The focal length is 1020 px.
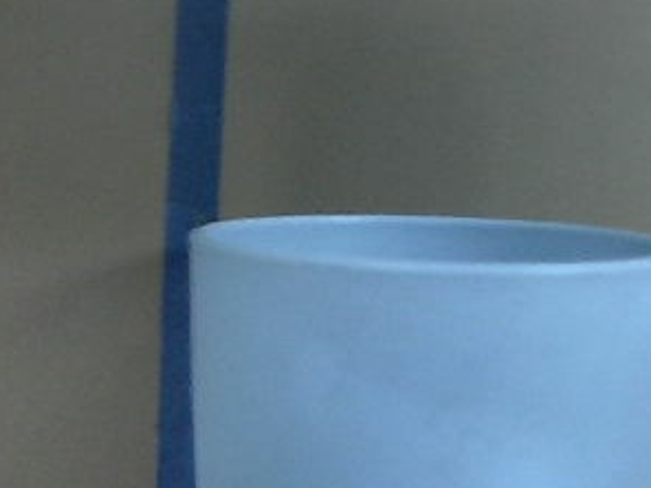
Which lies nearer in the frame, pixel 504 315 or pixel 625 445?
pixel 504 315

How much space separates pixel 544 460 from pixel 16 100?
0.380ft

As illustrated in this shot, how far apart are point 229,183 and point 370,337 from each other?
6.0 centimetres

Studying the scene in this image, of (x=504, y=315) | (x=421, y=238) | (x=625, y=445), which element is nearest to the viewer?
(x=504, y=315)

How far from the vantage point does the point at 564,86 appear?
0.647 feet

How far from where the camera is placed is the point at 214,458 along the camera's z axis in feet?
0.566

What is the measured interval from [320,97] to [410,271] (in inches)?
2.44

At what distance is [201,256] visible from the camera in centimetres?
18.4

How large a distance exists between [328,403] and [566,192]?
7.4cm

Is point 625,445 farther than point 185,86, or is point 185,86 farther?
point 185,86

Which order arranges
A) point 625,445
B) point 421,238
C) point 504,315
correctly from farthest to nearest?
point 421,238 > point 625,445 > point 504,315

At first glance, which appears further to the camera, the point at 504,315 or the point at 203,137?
the point at 203,137

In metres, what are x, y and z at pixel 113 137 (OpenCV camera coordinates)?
(-0.040, -0.020, 0.196)

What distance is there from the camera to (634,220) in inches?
7.82

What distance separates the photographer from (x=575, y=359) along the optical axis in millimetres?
156

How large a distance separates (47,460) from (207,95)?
7.4cm

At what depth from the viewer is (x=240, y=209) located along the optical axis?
19.7 centimetres

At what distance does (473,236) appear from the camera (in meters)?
0.194

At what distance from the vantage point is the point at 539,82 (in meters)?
0.197

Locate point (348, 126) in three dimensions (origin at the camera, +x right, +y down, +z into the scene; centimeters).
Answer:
(0.4, -2.3, 19.7)

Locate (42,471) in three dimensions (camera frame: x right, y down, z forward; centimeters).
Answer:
(-5.1, 4.2, 19.9)

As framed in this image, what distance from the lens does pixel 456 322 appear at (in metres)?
0.146

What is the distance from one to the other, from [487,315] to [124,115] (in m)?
0.086
